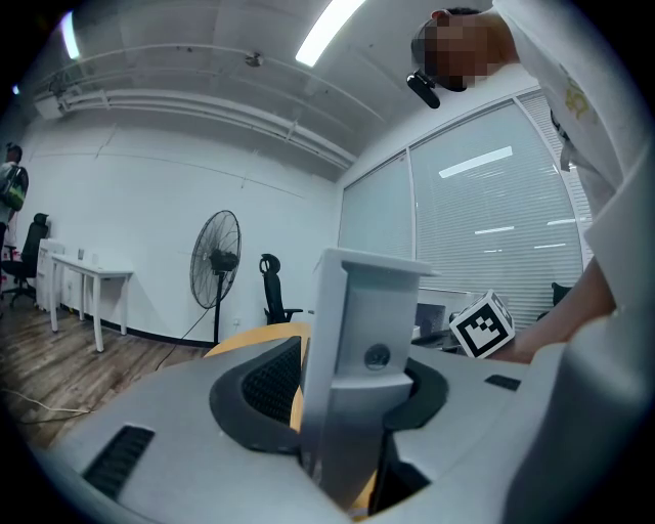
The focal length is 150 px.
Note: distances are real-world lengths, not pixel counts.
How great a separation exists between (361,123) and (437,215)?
2.18 m

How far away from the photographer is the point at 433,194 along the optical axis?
102.8 centimetres

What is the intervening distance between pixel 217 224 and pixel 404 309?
1.47 meters

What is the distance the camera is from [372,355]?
60 millimetres

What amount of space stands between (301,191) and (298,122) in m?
1.10

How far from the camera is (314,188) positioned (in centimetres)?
219.2

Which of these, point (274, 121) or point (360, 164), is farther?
point (360, 164)

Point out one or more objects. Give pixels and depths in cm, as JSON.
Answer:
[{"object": "standing fan", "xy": [216, 269], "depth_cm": 104.7}, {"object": "door", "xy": [357, 349], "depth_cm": 5.9}]

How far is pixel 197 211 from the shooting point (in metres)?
1.41

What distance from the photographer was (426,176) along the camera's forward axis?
1.09 meters

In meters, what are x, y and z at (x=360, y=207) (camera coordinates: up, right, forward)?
(0.633, 0.386, 1.775)

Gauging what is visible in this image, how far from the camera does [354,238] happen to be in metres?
1.77

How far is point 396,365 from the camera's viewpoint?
0.202ft

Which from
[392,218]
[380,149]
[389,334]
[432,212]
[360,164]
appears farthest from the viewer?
[360,164]

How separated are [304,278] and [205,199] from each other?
156.4cm

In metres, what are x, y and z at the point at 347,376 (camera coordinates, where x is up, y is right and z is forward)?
(-0.051, 0.008, 0.058)

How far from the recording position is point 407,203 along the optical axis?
1221 mm
